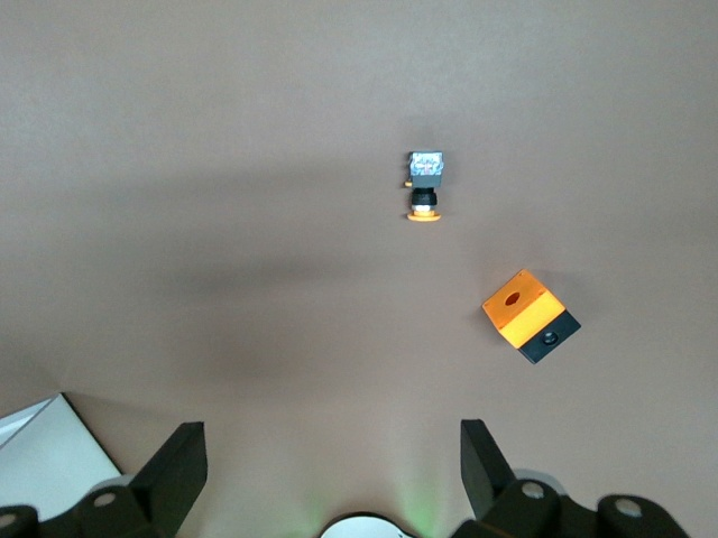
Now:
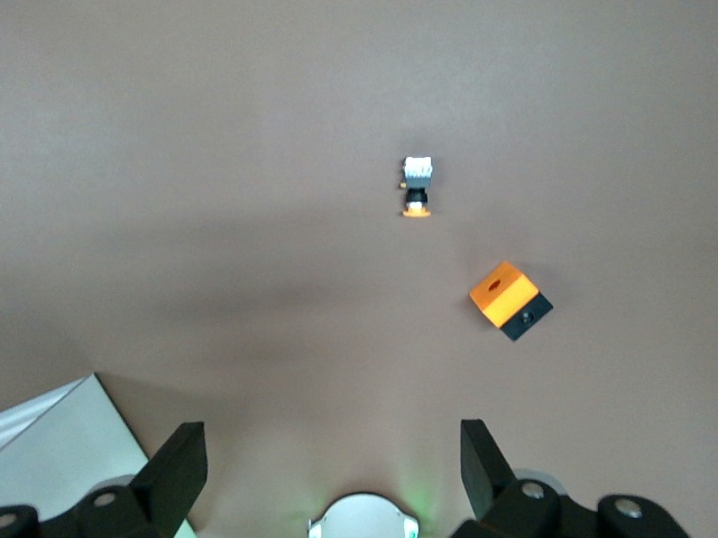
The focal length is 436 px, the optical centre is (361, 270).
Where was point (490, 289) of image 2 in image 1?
[508, 303]
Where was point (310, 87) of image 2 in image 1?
[297, 67]
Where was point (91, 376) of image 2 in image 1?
[58, 396]
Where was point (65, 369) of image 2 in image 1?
[29, 388]
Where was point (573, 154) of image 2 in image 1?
[608, 146]
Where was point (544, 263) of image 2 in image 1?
[568, 272]
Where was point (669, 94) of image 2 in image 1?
out of view
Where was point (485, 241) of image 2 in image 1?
[501, 247]
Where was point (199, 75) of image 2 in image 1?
[163, 52]
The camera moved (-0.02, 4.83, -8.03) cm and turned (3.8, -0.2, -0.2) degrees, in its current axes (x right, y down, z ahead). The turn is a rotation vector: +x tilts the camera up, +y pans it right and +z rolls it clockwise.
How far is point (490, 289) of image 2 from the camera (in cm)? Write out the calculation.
Match in image 1: (508, 303)
Lens distortion: small
Without the rotation = (508, 303) rotated by (-3.8, 0.2, 0.2) degrees = (511, 333)
Shift in y = 333 − 289 = 44 px
Pixels from centre = 333 − 270 = 63 px
Depth = (focal length × move down − pixels from centre × move ahead) / shift = (436 × 4.83 − 63 × (-8.03)) / 44 = (2105.88 − (-505.89)) / 44 = 2611.77 / 44 = 59.4 cm
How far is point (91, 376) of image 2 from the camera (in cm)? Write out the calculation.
Match in image 1: (58, 396)
Lens distortion: small
Without the rotation = (58, 396) rotated by (-3.8, 0.2, 0.2) degrees = (53, 427)
Shift in y = 427 − 376 = 51 px
Pixels from centre = 427 − 270 = 157 px
Depth = (focal length × move down − pixels from centre × move ahead) / shift = (436 × 4.83 − 157 × (-8.03)) / 51 = (2105.88 − (-1260.71)) / 51 = 3366.59 / 51 = 66.0 cm
